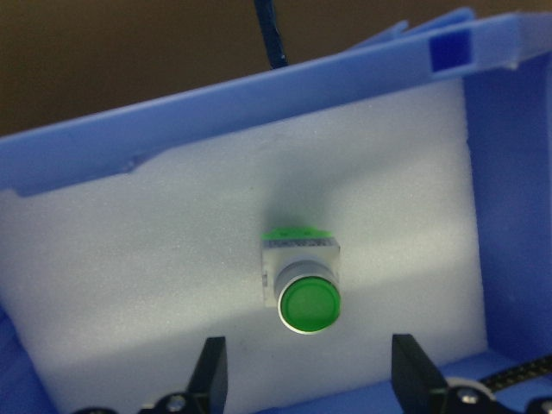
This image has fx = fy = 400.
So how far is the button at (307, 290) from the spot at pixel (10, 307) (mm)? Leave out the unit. 181
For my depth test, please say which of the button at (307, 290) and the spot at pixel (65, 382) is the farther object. spot at pixel (65, 382)
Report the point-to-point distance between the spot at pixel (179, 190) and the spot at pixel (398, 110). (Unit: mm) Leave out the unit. 135
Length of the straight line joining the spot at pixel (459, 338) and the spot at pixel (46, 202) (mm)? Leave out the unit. 273
